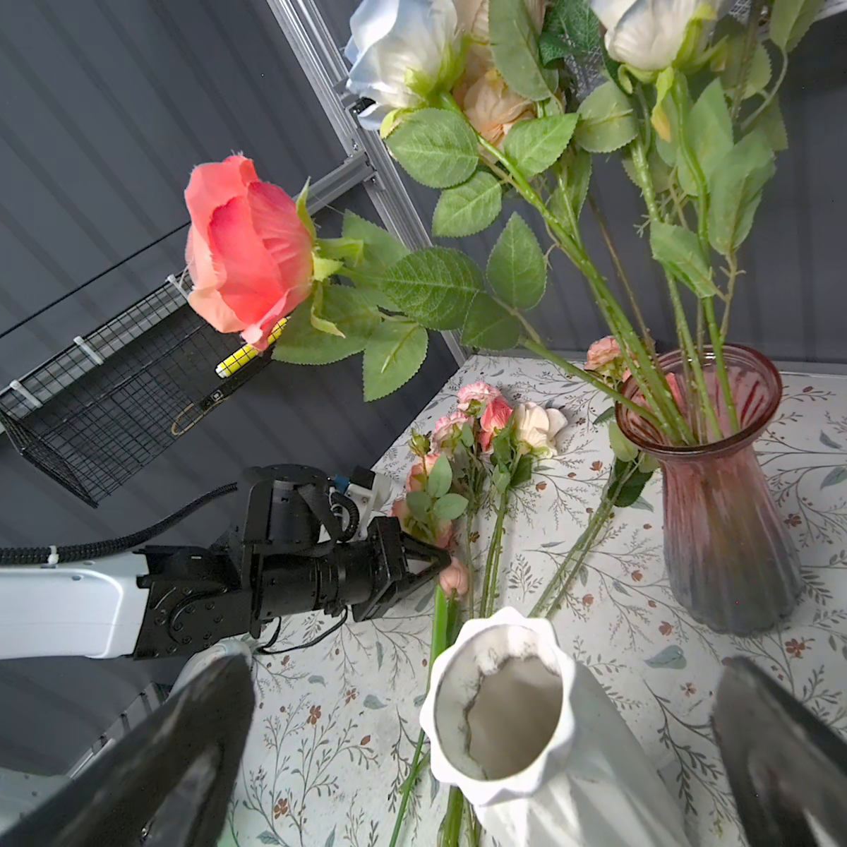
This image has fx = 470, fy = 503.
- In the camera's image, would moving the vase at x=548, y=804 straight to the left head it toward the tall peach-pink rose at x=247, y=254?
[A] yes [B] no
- A
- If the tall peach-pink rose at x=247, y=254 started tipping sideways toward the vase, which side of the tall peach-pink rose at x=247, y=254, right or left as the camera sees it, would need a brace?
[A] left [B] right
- B
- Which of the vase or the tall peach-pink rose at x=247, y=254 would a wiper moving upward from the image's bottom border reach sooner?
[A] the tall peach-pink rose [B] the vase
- B
